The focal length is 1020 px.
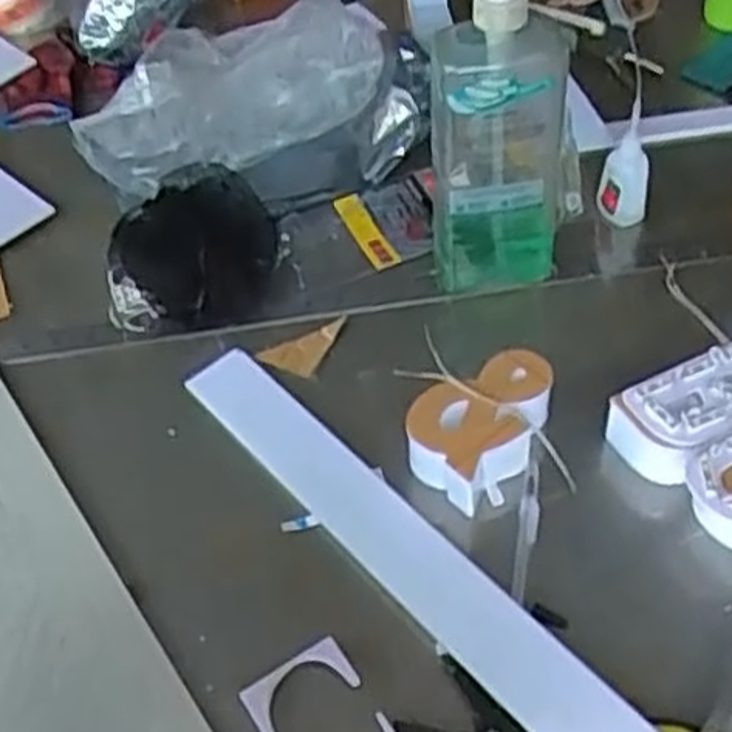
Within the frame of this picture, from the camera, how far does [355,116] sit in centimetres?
90.0

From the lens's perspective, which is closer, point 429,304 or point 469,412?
point 469,412

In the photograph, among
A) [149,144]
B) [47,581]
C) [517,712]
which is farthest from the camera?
[149,144]

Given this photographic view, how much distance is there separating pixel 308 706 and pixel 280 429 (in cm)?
20.6

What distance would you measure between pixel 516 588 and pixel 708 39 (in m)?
0.683

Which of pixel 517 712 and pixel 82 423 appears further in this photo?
pixel 82 423

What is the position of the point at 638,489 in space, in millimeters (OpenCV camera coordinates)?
(187, 85, 710)

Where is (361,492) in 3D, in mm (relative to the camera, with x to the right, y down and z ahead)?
(-3, 86, 697)

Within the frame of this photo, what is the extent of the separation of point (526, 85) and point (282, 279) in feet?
0.832

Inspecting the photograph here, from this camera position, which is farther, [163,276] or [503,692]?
[163,276]

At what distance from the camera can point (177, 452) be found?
73.5 centimetres

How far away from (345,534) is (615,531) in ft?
0.588

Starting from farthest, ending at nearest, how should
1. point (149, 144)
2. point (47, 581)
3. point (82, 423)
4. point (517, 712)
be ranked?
point (149, 144)
point (82, 423)
point (47, 581)
point (517, 712)

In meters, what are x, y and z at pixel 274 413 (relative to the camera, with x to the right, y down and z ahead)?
(-0.066, 0.035, 0.742)

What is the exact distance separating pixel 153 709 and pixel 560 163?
1.554ft

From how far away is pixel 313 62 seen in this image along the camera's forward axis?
881mm

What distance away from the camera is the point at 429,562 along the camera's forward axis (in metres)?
0.664

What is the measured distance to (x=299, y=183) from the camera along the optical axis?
2.972ft

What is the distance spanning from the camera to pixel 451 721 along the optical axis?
58.3cm

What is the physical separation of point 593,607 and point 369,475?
0.169 m

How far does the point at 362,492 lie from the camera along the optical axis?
27.44 inches

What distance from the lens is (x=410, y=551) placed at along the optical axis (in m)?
0.671

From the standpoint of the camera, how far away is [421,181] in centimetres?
90.7
